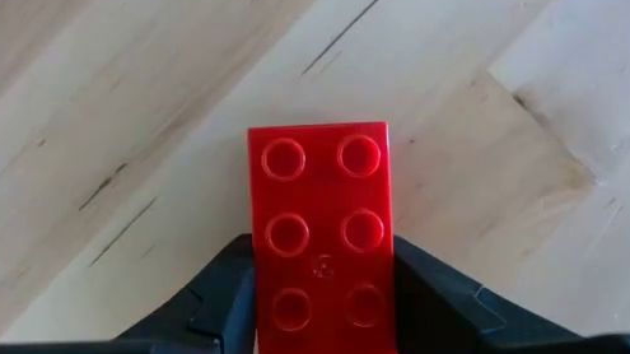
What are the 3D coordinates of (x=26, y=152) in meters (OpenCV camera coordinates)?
(-0.078, -0.007, 0.106)

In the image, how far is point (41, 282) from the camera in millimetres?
106

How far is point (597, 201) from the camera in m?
0.117

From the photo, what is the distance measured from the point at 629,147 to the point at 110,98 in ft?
0.464

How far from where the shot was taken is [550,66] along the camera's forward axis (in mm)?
116

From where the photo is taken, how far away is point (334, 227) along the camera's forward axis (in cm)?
8.8

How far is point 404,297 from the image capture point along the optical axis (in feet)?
0.285

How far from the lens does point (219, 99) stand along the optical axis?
0.359ft

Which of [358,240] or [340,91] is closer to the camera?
[358,240]

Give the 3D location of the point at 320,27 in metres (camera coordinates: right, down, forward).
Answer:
(0.001, -0.040, 0.111)

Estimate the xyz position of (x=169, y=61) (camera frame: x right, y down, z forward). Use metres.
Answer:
(-0.039, -0.031, 0.109)

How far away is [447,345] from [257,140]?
0.053m

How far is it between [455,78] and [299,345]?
0.260 feet

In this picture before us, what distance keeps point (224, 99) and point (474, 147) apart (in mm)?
68

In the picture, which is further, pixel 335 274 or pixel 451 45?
pixel 451 45

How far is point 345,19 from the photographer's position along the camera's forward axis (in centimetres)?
11.2

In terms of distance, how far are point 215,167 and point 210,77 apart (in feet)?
0.079

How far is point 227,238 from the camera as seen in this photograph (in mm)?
109

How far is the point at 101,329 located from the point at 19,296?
0.024m

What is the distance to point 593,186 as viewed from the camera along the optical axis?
0.383ft
